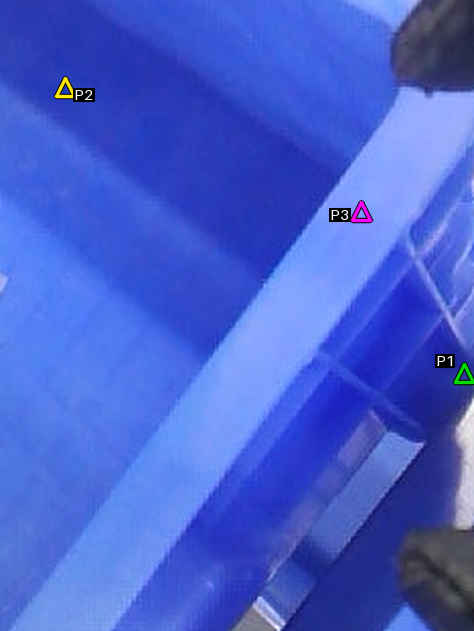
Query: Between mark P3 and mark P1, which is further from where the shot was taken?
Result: Mark P1, it's more distant.
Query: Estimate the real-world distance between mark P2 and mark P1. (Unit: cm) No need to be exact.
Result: They're about 21 cm apart.
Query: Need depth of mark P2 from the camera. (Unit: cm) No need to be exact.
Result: Looks like 41 cm.
